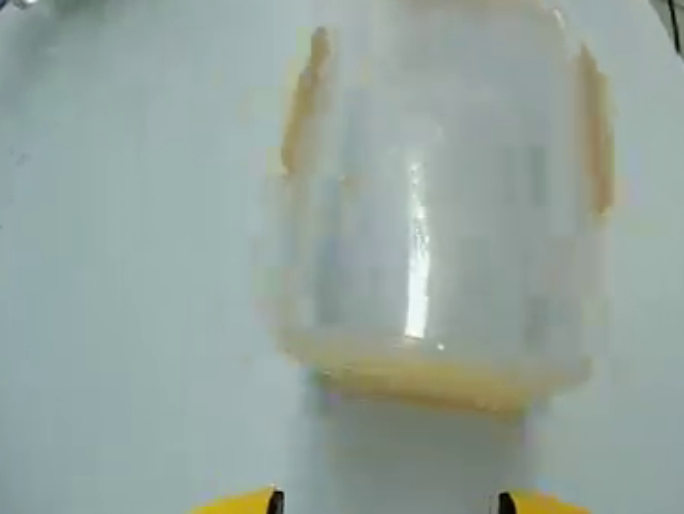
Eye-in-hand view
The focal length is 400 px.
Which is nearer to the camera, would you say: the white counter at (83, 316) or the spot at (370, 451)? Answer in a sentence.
The spot at (370, 451) is closer to the camera.
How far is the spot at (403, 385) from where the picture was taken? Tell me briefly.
About 0.174 m.
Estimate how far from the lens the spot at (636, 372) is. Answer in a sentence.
It's 0.155 m away.
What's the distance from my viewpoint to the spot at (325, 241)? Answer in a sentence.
Its depth is about 0.202 m.
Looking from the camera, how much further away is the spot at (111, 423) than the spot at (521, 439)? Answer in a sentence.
The gap is 0.040 m.
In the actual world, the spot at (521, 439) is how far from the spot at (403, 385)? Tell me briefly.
Somewhere around 0.063 m.
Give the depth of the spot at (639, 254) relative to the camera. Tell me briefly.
About 0.171 m.
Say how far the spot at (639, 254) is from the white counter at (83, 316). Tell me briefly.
About 0.340 m, straight-line.
